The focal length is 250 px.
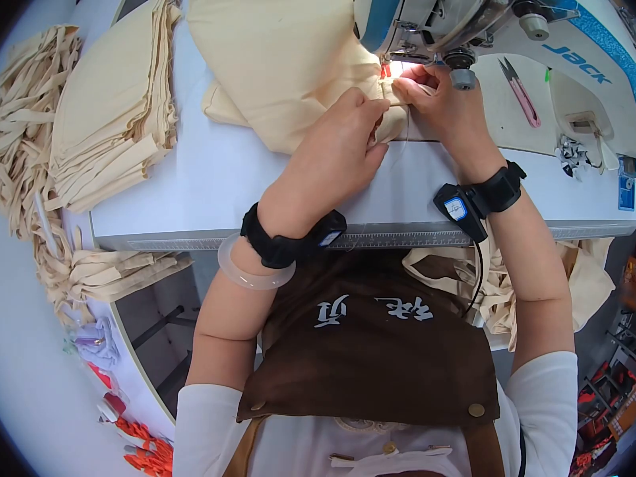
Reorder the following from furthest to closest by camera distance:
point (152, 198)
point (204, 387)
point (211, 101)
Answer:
1. point (152, 198)
2. point (211, 101)
3. point (204, 387)

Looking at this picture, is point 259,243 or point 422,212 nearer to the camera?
point 259,243

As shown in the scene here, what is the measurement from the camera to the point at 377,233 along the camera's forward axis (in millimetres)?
276

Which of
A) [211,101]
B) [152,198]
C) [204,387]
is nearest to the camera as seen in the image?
[204,387]

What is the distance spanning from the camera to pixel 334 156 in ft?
0.573

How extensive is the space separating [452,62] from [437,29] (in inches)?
1.24

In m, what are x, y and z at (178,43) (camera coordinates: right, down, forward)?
(-0.220, -0.297, 0.238)

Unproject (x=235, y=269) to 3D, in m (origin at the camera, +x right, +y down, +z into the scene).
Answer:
(-0.079, 0.030, 0.225)

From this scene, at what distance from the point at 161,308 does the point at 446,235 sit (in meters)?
1.554

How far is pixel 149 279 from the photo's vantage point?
0.481 metres

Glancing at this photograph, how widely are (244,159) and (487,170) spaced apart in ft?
0.862

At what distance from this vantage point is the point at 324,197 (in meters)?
0.181

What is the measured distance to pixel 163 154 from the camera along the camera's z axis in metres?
0.278

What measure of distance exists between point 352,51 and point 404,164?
0.138 meters

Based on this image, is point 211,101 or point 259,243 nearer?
point 259,243

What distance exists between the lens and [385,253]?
46.0cm

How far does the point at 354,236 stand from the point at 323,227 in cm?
6.7

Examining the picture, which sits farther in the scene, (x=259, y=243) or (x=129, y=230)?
(x=129, y=230)

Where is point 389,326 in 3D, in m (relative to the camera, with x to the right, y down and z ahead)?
(0.072, 0.090, 0.230)

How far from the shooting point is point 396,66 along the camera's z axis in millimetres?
213

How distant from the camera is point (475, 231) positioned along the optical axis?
0.220m

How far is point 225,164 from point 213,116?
0.205ft

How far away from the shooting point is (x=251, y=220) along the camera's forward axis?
191mm
